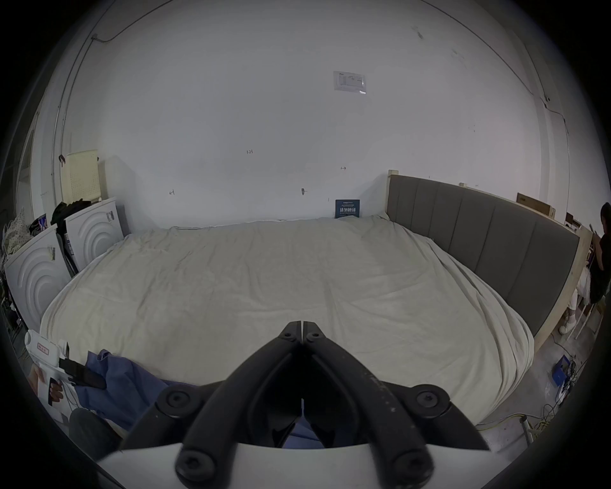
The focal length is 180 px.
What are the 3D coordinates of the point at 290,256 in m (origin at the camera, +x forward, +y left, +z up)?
(0.685, 0.060, -0.042)

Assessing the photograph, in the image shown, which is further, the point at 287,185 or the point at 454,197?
the point at 287,185

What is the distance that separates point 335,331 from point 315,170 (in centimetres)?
100.9

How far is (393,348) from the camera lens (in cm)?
30.9

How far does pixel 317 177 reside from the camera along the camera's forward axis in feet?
3.714

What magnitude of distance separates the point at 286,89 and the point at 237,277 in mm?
1154

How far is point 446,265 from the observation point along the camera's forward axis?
1.698 ft

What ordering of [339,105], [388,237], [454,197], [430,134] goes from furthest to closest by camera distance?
[430,134], [339,105], [388,237], [454,197]

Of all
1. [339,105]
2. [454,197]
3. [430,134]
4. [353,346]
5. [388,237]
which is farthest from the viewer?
[430,134]

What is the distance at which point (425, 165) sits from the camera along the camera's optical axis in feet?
3.703

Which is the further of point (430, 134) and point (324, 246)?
point (430, 134)

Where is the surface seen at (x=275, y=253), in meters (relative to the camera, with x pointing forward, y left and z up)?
(0.712, 0.122, -0.033)

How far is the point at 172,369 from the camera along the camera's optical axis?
0.243 m

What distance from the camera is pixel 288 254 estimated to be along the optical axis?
0.697m

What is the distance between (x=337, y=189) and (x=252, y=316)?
1005 mm

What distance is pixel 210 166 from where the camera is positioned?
40.78 inches

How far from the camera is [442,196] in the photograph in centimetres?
60.5

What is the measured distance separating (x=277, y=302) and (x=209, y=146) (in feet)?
3.668

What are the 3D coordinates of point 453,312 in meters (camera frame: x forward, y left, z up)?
(0.354, -0.396, -0.180)

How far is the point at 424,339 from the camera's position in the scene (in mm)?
311

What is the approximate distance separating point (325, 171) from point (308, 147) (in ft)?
0.620

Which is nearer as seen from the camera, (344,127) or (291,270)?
(291,270)

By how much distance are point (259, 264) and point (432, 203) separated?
781 mm
